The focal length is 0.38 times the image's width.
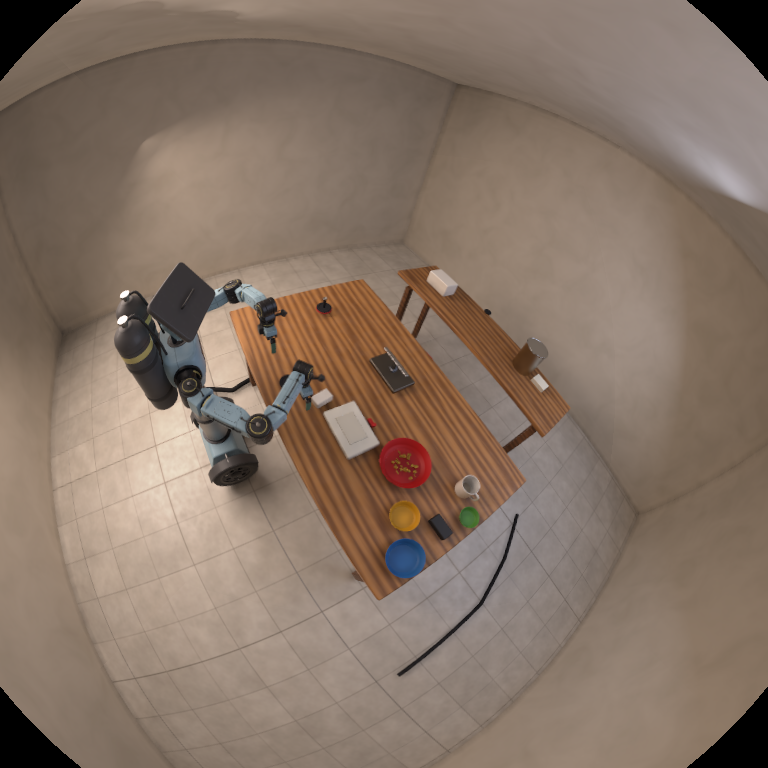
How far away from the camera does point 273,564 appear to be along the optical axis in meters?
1.584

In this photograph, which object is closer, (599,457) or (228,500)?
(228,500)

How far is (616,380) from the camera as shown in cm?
240.7

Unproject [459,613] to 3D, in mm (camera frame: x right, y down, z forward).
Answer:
(542, 1647, 1618)

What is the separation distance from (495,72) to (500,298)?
8.472ft

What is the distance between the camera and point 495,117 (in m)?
2.222

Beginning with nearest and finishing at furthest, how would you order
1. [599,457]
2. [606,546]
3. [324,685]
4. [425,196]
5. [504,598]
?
[324,685] → [504,598] → [606,546] → [599,457] → [425,196]

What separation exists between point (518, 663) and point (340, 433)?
2317 millimetres

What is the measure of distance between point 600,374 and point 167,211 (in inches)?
188.61

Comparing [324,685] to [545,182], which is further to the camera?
[545,182]

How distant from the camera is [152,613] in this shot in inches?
42.90

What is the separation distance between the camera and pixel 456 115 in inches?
101.09

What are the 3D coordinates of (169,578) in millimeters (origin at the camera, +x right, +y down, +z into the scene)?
(-1433, 1300, 1290)

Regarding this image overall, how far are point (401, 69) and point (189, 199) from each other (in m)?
2.696

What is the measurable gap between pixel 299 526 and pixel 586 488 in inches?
110.74

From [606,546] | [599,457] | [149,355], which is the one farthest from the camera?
[599,457]

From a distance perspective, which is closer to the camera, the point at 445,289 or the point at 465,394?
the point at 445,289

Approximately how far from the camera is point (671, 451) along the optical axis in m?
1.965

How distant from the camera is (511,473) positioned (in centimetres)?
151.1

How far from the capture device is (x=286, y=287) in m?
3.115

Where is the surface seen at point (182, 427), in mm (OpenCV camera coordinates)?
(-1591, 343, 1933)

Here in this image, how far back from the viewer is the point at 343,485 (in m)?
1.278

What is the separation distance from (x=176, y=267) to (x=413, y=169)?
3685mm
